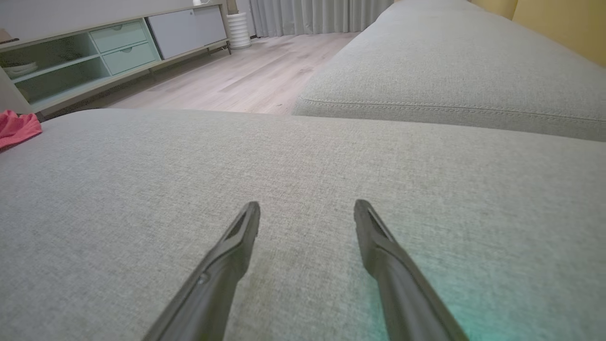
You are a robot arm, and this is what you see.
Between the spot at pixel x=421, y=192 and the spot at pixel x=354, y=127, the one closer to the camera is the spot at pixel x=421, y=192.
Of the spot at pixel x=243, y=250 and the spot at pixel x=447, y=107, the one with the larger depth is the spot at pixel x=447, y=107.
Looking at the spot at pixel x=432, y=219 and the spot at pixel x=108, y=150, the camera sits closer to the spot at pixel x=432, y=219.
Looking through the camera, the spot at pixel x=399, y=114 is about 35.5 cm away.
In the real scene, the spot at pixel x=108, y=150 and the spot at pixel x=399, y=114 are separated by 37.0 cm, point to point.
